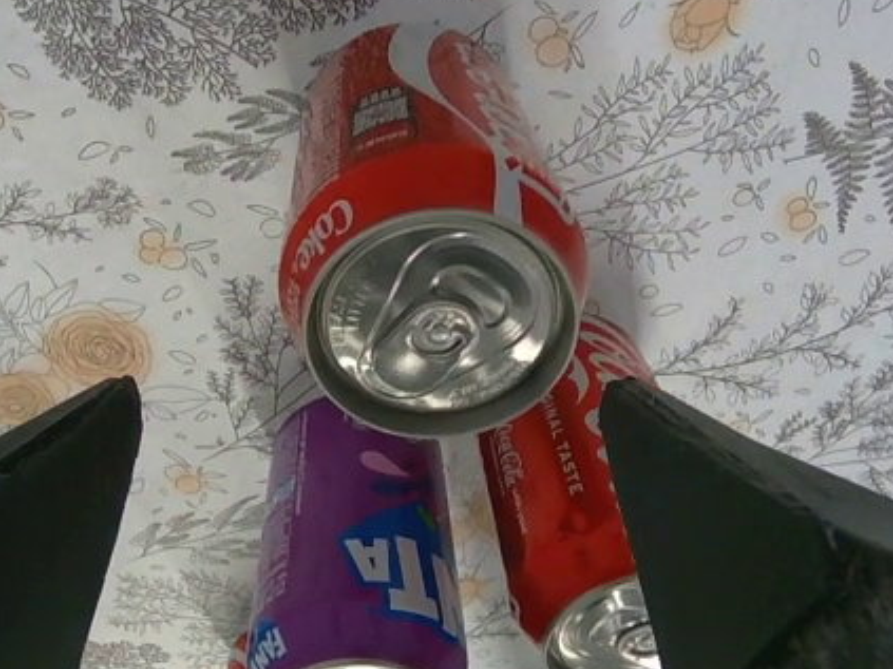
left or right the red cola can at pixel (433, 256)	right
Euclidean distance to the purple can at pixel (357, 657) from fingertips (m)	0.110
